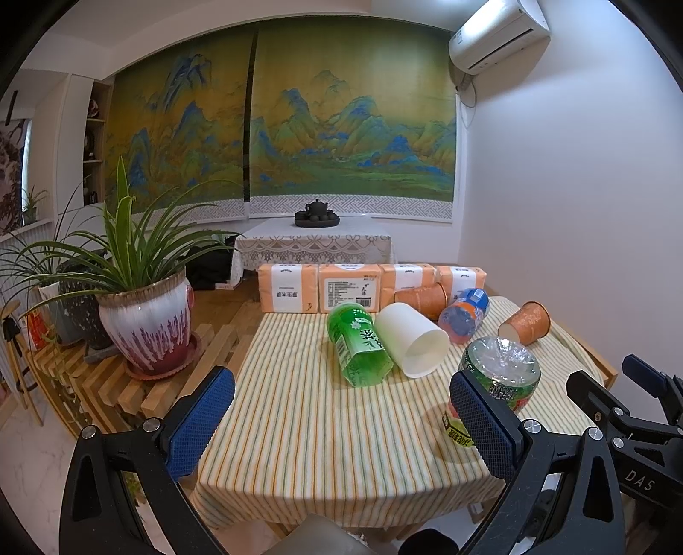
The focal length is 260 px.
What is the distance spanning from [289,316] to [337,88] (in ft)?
5.652

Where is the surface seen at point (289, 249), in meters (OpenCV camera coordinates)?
(-0.242, -0.183, 1.152)

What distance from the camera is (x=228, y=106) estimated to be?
4.615ft

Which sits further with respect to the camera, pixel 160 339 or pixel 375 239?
pixel 375 239

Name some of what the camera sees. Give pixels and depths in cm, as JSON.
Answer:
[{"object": "green bottle-cup", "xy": [356, 341], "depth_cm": 31.2}, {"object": "potted plant", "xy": [145, 316], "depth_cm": 26.5}, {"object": "white cup", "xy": [412, 339], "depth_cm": 30.6}]

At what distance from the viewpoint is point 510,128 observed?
105.8cm

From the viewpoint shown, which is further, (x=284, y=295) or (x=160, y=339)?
(x=284, y=295)

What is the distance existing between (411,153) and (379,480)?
1.881m

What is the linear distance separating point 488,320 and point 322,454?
416mm

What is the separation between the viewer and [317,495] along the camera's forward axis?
0.179 metres

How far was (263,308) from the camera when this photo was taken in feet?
1.604

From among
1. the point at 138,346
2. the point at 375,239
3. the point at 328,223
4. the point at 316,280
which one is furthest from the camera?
the point at 328,223

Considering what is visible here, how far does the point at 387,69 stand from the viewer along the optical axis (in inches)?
53.50

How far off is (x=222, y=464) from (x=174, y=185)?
209.0cm

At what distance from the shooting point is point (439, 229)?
6.051 ft

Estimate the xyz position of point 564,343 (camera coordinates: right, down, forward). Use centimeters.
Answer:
(47.2, 11.2, 40.4)

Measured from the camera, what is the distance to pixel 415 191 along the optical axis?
1737 mm

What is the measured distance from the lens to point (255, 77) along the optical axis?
1.335 meters
